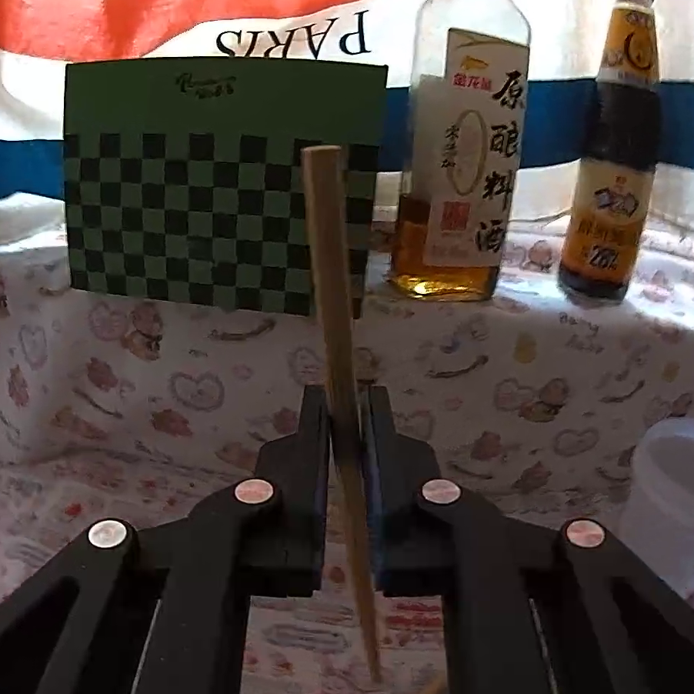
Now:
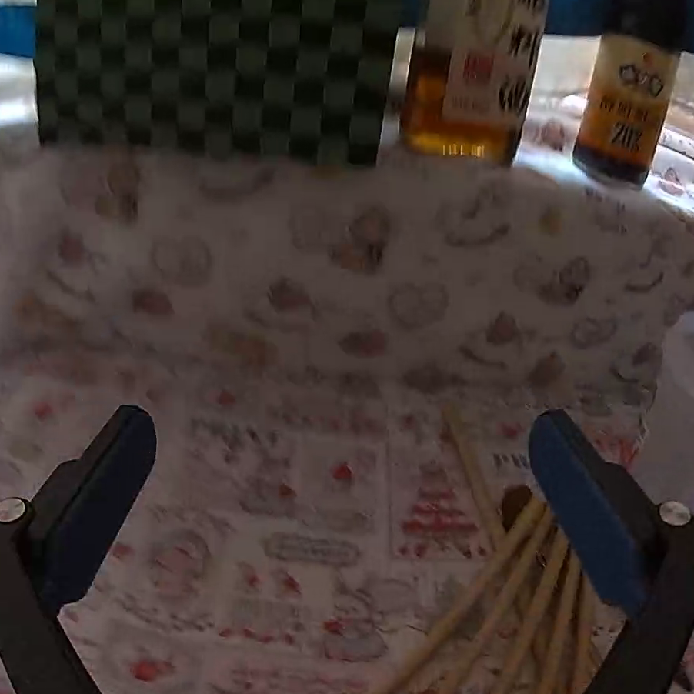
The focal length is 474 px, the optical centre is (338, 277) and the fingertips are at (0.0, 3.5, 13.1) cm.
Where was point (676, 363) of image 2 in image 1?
[641, 471]
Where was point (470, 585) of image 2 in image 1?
[443, 671]
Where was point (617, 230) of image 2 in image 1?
[593, 349]
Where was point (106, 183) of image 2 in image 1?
[130, 322]
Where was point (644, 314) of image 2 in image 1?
[624, 421]
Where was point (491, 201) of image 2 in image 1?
[469, 336]
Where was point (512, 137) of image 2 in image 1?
[492, 272]
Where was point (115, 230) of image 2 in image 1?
[139, 362]
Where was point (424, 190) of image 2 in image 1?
[407, 331]
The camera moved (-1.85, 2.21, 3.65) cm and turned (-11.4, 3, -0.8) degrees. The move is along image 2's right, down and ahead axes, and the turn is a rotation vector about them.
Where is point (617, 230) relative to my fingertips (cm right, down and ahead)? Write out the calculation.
Match in image 1: (593, 349)
Lens distortion: too large to triangulate
Depth: about 25.1 cm
Right of the camera: about 17.0 cm
Down from the camera: about -2.9 cm
Offset = (right, down, depth) - fingertips = (17.0, -2.9, 25.1) - (0.0, 3.5, 13.1) = (17.0, -6.4, 12.0) cm
Between the fingers? no
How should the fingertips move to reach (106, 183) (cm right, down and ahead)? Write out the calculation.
Match in image 1: (130, 322)
Lens distortion: too large to triangulate
Depth: about 22.8 cm
Right of the camera: about -12.4 cm
Down from the camera: about -5.0 cm
Offset = (right, down, depth) - fingertips = (-12.4, -5.0, 22.8) - (0.0, 3.5, 13.1) = (-12.4, -8.5, 9.7) cm
Between the fingers? no
